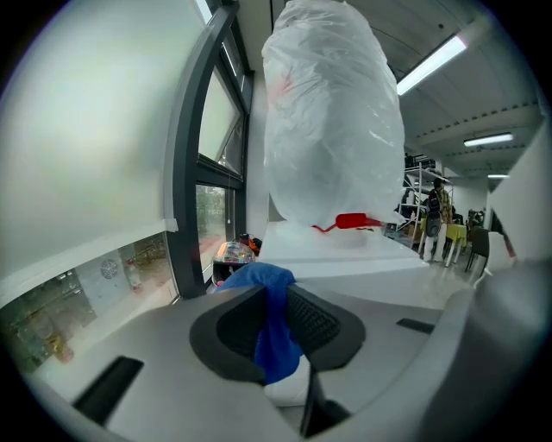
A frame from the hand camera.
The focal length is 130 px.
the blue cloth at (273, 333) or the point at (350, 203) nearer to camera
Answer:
the blue cloth at (273, 333)
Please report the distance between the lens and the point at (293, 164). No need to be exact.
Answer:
0.15 meters
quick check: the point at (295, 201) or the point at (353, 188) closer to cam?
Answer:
the point at (353, 188)
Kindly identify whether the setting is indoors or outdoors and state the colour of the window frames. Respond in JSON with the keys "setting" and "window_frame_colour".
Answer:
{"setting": "indoors", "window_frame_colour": "dark grey"}
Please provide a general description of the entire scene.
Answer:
The wide-angle view shows an indoor room with dark-framed windows on the left and long ceiling lights on the right. A large, translucent white plastic bag stands on or above a white surface in the centre, with the gripper and some blue fabric in front of it. A person is standing in the background on the right, near shelving and chairs.
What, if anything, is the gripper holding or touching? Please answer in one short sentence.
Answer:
The gripper is holding a piece of blue fabric between its jaws.
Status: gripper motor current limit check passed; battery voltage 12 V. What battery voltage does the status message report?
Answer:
12 V
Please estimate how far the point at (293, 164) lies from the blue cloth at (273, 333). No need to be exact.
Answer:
0.18 meters
